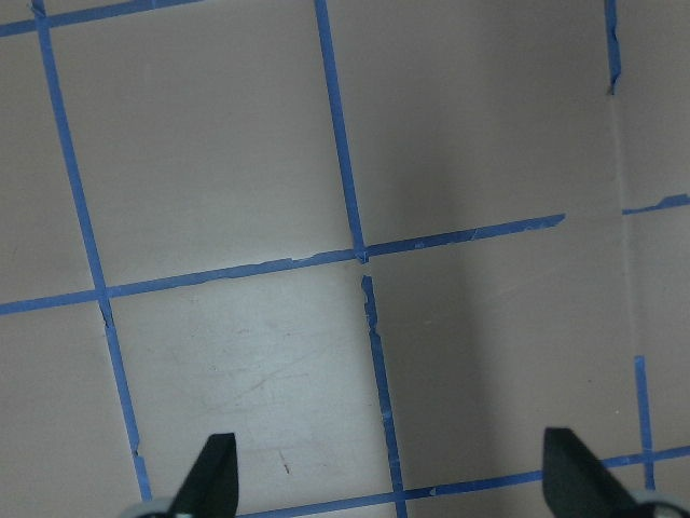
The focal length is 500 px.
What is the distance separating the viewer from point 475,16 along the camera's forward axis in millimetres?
430

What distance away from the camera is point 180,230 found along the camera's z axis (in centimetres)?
45.3

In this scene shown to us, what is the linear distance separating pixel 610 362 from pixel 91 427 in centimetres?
49.6

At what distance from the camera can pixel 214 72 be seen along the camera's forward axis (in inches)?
17.15

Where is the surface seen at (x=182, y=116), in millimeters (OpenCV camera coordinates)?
(-146, -128, 440)

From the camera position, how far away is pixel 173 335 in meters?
0.47

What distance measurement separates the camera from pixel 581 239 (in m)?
0.45

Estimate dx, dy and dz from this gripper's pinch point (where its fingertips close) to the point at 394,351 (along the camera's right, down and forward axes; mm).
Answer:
(31, 27, 307)

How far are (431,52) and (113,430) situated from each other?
455 mm

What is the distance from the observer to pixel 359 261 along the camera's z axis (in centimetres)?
45.7

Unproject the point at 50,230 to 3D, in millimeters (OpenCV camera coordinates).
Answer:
(-271, -28, 453)

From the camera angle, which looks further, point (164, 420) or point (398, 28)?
point (164, 420)

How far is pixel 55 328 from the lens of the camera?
0.47 m

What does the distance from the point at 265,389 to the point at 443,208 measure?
0.24 m

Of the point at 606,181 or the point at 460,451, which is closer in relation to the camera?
the point at 606,181

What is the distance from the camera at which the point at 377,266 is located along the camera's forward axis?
0.46 metres

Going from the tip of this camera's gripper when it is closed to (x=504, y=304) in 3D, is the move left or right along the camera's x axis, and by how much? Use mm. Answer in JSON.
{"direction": "right", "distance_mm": 132}

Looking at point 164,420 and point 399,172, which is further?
point 164,420

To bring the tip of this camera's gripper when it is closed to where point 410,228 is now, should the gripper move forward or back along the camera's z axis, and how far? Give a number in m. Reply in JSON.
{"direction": "forward", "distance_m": 0.293}

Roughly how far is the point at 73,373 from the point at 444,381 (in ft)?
1.15

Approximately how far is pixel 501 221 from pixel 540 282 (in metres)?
0.07

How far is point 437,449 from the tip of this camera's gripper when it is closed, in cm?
35.1

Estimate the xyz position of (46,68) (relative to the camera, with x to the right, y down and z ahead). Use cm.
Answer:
(-26.3, -16.8, 43.5)

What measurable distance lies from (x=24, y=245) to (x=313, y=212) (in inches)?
10.46

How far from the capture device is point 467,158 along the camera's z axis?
0.45 metres
